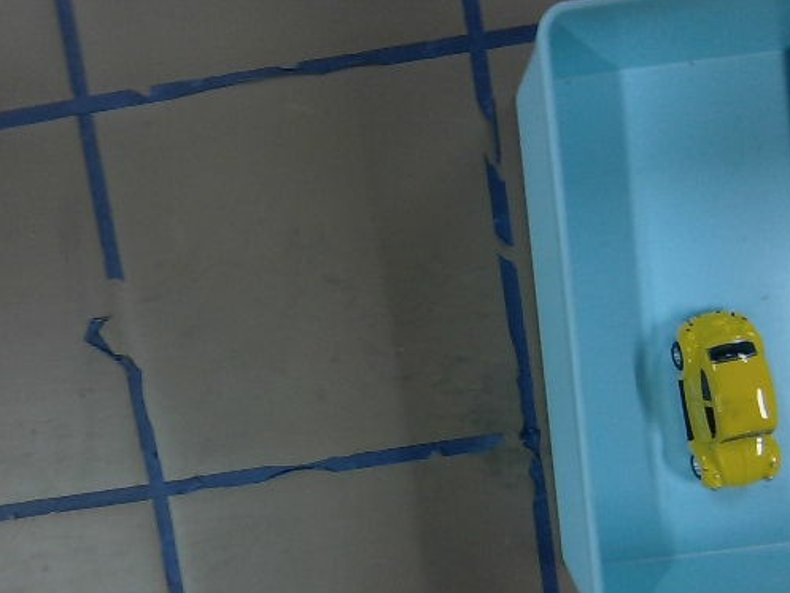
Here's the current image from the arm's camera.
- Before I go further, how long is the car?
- 105 millimetres
